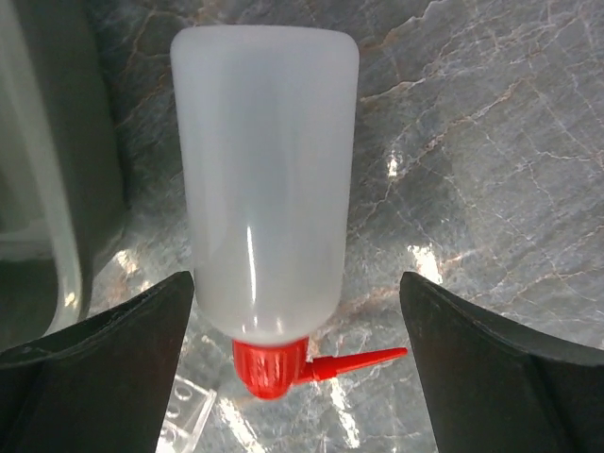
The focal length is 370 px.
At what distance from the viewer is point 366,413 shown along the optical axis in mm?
213

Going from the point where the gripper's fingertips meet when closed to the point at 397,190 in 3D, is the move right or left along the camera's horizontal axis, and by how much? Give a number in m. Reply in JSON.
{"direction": "right", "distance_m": 0.044}

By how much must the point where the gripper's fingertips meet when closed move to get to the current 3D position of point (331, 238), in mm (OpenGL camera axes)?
(13, 17, 15)

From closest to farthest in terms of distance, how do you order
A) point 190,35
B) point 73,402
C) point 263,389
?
point 73,402 < point 190,35 < point 263,389

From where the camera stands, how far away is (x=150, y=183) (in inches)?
6.81

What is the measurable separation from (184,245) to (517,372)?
0.502 ft

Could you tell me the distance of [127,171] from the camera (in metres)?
0.172

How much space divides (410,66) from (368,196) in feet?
0.178

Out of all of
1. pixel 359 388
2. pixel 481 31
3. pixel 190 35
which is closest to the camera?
pixel 190 35

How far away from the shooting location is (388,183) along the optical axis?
0.522 feet

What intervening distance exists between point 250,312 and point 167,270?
7.9 centimetres

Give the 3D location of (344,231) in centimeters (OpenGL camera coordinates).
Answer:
(1.7, -0.2, -14.4)

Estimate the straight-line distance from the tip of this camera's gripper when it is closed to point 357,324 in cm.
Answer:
5.9

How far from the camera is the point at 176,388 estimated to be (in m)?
0.220

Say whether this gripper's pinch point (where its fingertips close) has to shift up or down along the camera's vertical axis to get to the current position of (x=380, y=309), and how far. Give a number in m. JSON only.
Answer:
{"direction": "down", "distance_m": 0.020}

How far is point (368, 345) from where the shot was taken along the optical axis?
0.637 ft

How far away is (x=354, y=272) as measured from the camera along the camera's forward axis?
17.8cm

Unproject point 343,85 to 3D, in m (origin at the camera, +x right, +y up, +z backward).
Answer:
(0.013, 0.045, -0.116)

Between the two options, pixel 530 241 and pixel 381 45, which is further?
pixel 530 241

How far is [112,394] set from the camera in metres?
0.083

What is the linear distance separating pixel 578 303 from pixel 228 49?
0.606ft

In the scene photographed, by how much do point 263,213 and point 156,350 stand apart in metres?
0.052

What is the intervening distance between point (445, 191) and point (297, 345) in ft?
0.295

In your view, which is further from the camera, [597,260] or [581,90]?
[597,260]

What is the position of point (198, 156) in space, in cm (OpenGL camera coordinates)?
(-3.2, 2.2, -11.6)

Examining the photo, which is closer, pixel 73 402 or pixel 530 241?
pixel 73 402

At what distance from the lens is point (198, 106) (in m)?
0.109
